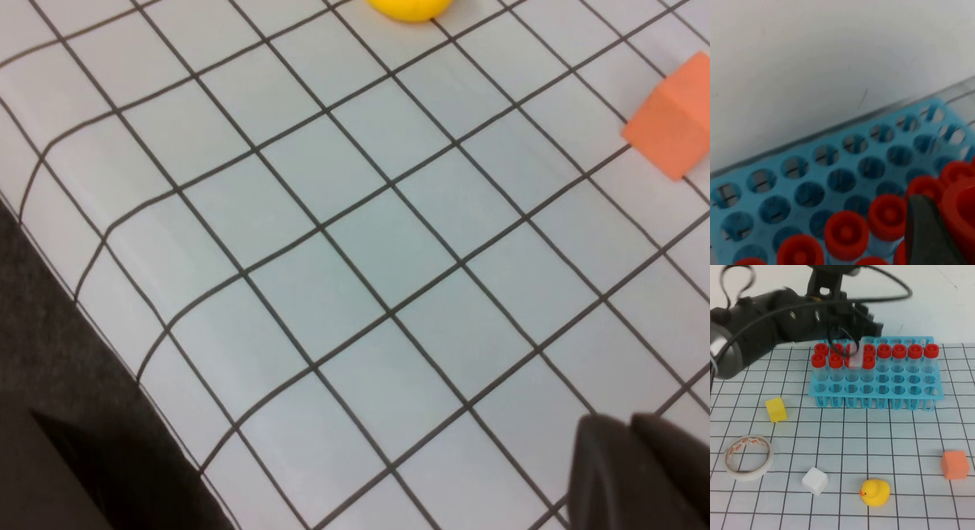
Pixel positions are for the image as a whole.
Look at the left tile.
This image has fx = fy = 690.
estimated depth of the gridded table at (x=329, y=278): 291 millimetres
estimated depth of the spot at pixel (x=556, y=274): 309 millimetres
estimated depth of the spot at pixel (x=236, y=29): 342 millimetres
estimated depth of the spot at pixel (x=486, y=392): 280 millimetres
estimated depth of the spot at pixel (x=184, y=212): 295 millimetres
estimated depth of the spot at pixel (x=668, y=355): 300 millimetres
